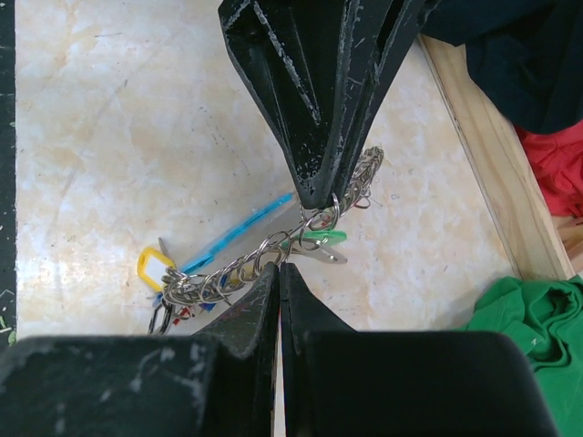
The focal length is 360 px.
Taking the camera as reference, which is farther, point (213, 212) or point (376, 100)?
point (213, 212)

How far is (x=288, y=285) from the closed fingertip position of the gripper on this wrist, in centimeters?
3.6

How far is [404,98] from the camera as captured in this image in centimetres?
38.9

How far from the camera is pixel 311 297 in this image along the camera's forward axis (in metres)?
0.10

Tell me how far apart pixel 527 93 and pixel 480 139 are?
6.0 centimetres

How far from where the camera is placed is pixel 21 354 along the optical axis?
34 mm

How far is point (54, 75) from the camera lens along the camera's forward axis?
255mm

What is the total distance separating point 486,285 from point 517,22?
0.28 meters

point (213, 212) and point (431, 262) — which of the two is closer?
point (213, 212)

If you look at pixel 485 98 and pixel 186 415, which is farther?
pixel 485 98

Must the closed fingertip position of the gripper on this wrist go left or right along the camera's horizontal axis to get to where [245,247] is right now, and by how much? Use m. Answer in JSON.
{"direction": "left", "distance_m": 0.033}

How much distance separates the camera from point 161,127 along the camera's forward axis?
278mm

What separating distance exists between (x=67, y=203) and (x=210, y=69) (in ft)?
0.52

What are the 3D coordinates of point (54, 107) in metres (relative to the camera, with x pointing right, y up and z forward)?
(-0.169, 0.081, 0.251)

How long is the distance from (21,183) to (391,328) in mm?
311

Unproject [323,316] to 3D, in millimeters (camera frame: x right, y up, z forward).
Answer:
(8, -24, 89)

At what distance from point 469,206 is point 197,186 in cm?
29.6

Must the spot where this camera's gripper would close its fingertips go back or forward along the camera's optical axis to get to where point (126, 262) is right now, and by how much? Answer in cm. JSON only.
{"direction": "forward", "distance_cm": 10.1}

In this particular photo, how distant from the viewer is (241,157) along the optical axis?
0.982 ft

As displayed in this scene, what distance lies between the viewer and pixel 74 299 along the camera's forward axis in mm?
233

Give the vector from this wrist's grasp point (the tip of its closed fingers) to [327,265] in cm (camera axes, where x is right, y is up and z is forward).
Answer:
(3.5, -1.8, 16.3)

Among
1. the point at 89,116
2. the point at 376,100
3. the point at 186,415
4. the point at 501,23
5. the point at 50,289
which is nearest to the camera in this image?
the point at 186,415

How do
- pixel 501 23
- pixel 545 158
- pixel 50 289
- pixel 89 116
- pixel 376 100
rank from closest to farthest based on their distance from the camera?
1. pixel 376 100
2. pixel 50 289
3. pixel 89 116
4. pixel 501 23
5. pixel 545 158

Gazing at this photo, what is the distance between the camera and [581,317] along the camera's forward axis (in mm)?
341

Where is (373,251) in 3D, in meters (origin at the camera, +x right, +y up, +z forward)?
(0.077, -0.028, 0.334)

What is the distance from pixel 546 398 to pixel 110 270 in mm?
382

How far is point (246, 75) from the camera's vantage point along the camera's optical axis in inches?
5.61
